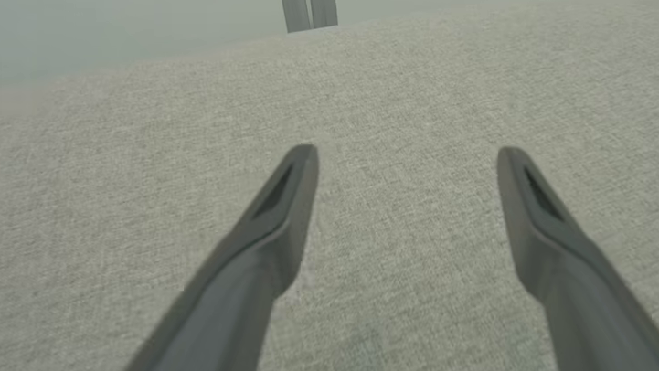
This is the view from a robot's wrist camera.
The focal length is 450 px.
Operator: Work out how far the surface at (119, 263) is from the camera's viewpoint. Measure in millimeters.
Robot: 180mm.
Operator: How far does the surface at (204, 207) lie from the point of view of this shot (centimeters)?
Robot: 19.6cm.
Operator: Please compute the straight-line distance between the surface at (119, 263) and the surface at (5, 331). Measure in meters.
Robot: 0.039m.
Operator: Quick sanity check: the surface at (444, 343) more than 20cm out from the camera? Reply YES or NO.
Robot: NO.
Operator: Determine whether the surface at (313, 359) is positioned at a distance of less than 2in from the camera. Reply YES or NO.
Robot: NO.
